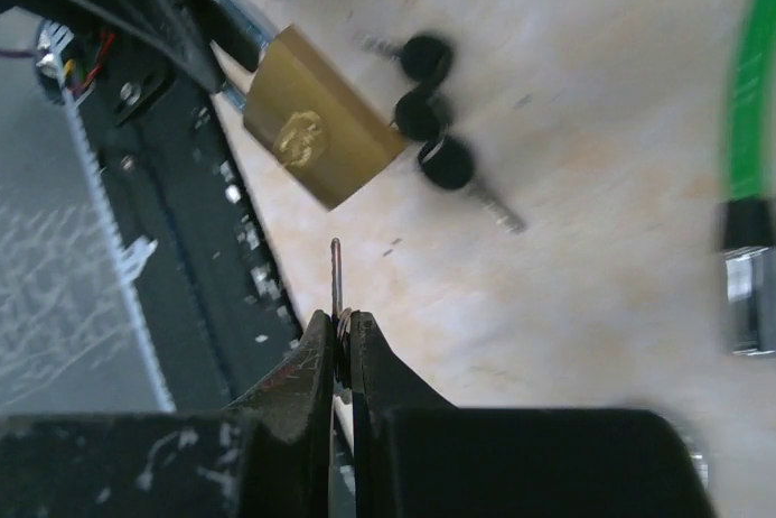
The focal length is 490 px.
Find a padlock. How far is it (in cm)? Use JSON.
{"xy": [311, 120], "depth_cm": 15.3}
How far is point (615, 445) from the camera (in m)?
0.033
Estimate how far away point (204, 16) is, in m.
0.151
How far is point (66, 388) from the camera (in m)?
0.390
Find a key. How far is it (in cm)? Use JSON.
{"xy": [447, 159], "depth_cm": 24.1}
